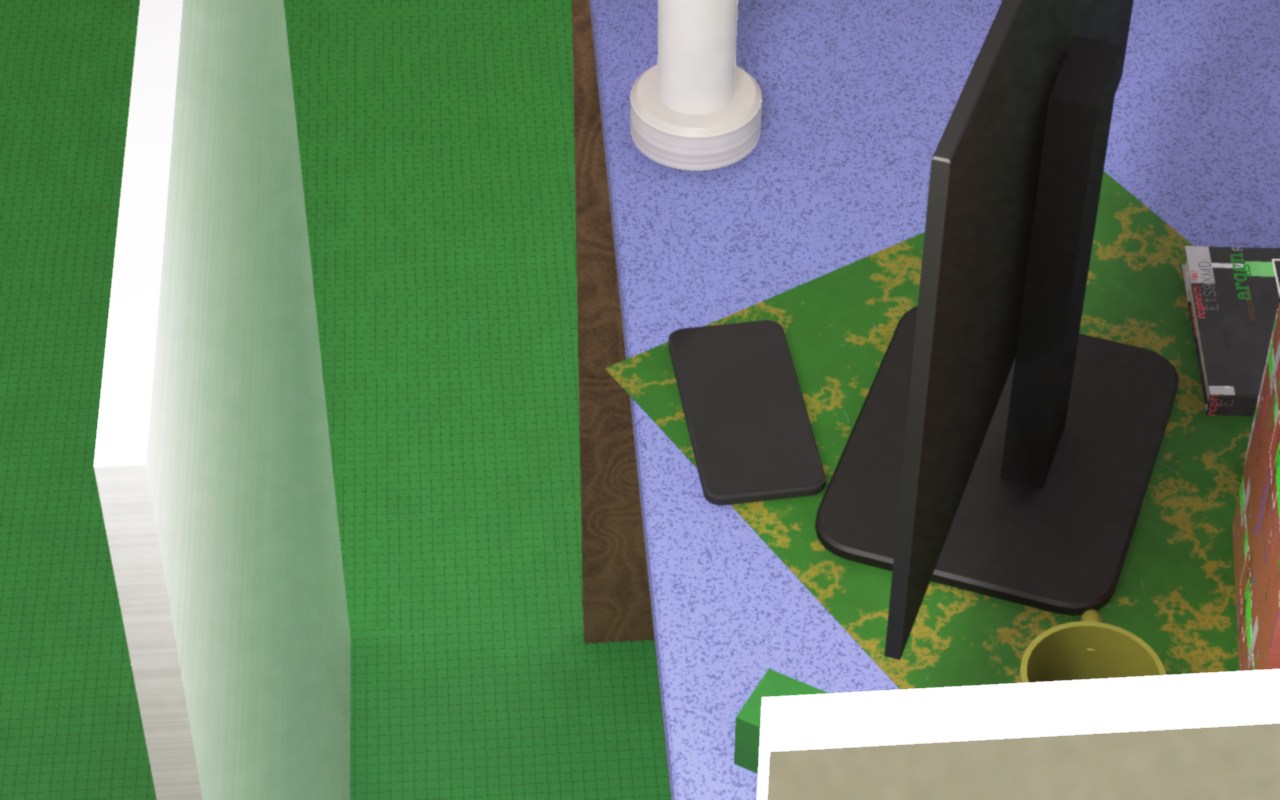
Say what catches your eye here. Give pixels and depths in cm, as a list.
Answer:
- phone [745,413]: 160.7 cm

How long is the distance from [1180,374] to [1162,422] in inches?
2.20

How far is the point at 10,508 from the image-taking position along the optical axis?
2612mm

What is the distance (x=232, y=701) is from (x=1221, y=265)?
68.1 centimetres

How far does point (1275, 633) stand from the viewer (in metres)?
1.364

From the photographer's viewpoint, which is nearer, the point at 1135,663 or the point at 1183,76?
the point at 1135,663

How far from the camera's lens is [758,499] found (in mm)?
1564

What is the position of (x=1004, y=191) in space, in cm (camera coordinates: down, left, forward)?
(-9.9, -17.4, 131.7)

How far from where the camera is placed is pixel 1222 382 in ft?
5.302

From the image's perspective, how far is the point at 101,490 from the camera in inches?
42.87

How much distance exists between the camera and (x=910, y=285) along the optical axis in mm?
1702

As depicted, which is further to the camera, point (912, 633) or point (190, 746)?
point (912, 633)

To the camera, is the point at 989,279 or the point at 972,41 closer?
the point at 989,279

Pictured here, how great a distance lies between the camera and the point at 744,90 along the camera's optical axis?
1789 millimetres

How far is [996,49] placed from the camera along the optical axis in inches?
47.11

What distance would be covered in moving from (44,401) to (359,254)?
0.368 meters

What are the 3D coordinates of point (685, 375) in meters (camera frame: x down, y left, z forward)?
(-0.014, -0.027, 1.631)

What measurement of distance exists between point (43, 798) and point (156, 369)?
1.317m
